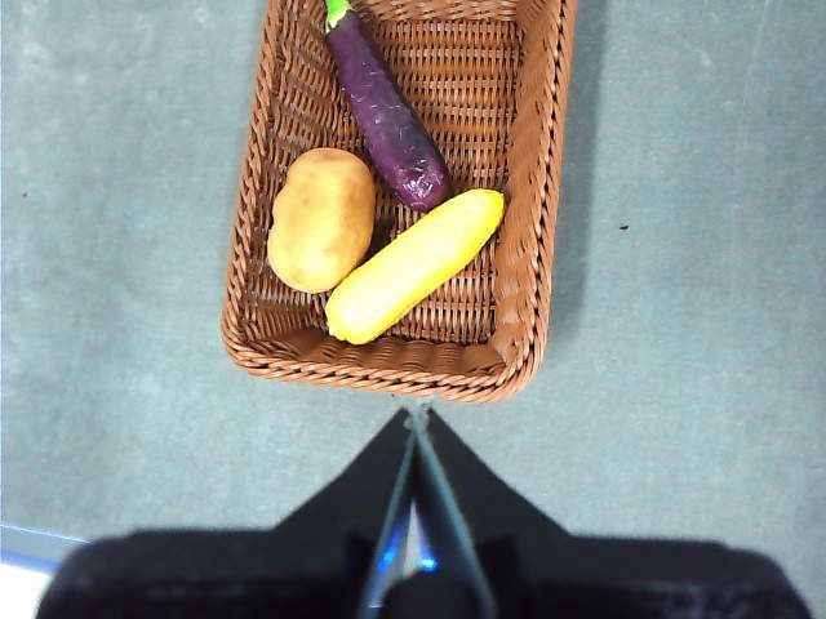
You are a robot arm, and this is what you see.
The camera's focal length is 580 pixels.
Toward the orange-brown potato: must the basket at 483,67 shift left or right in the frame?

left

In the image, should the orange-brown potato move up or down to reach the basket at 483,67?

up

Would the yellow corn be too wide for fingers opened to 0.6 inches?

Yep

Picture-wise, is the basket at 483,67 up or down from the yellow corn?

up

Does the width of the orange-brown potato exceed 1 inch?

Yep

